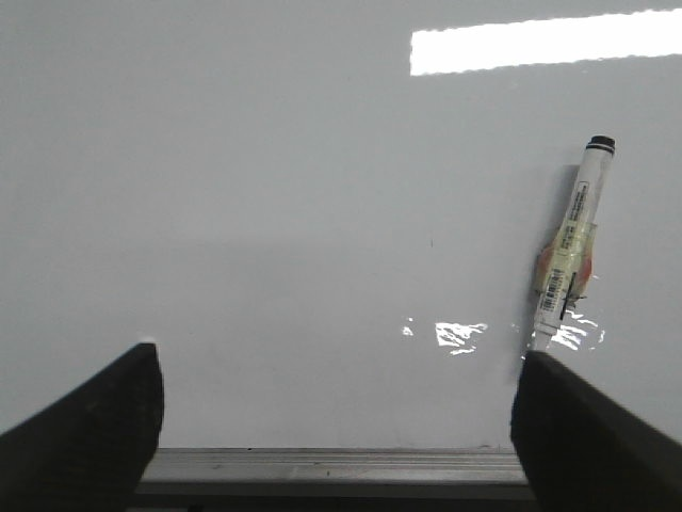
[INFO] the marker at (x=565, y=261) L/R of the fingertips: Right.
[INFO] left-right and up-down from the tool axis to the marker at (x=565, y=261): Right: 128 millimeters, down: 46 millimeters.
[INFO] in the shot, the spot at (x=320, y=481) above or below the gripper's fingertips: Below.
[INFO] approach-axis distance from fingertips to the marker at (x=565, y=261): 173 millimeters.
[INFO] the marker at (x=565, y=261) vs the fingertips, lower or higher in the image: Higher.
